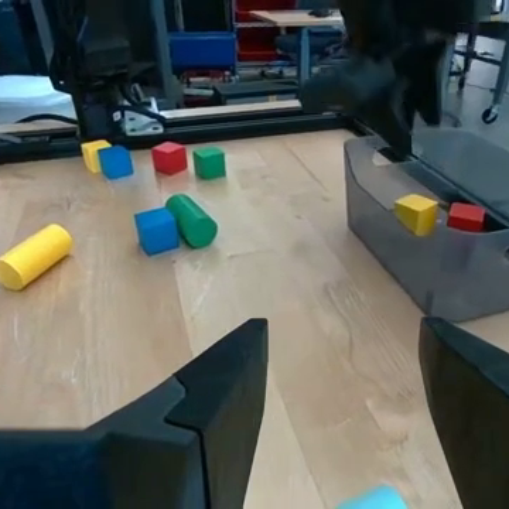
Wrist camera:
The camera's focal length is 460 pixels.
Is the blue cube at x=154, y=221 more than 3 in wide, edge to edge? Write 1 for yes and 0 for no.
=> 0
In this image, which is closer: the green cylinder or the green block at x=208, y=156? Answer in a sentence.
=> In the depth comparison of the green cylinder and the green block at x=208, y=156, the closer one is the green cylinder.
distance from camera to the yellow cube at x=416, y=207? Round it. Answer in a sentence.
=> Seen from the camera, the yellow cube at x=416, y=207 lies at a depth of 17 in.
